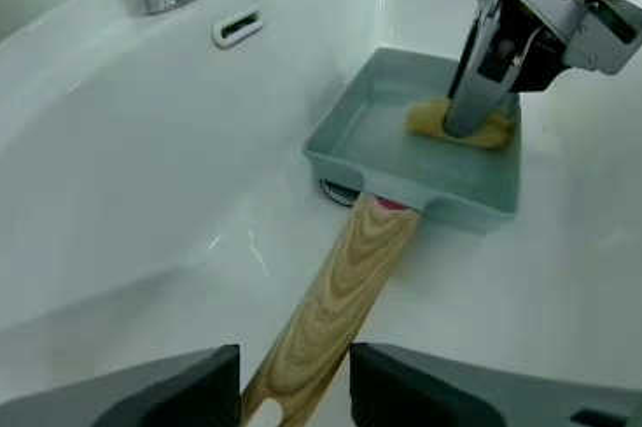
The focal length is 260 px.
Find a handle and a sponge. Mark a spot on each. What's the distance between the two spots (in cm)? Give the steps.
Handle: at (303, 359), depth ≈ 9.7 cm
Sponge: at (424, 119), depth ≈ 20.6 cm
Difference in the image plane ≈ 17.8 cm
Depth difference = 20.6 - 9.7 = 10.9 cm
Straight-line distance = sqrt(difference in the image plane^2 + depth difference^2) = sqrt(17.8^2 + 10.9^2) = 20.9 cm
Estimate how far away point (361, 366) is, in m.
0.087
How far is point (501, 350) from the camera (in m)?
0.138
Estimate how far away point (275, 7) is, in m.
0.183
